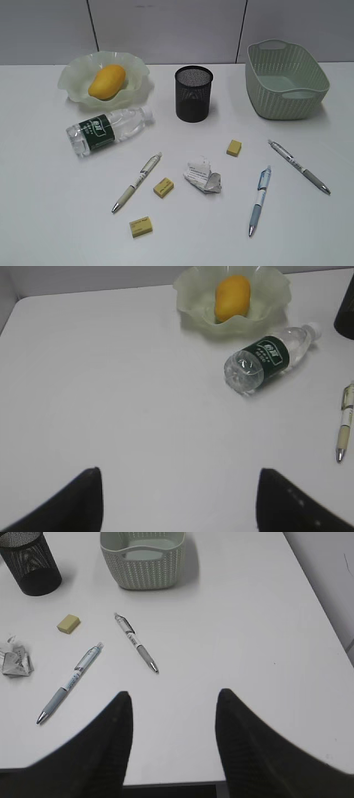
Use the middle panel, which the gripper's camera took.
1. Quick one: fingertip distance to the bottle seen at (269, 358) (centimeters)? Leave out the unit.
35.3
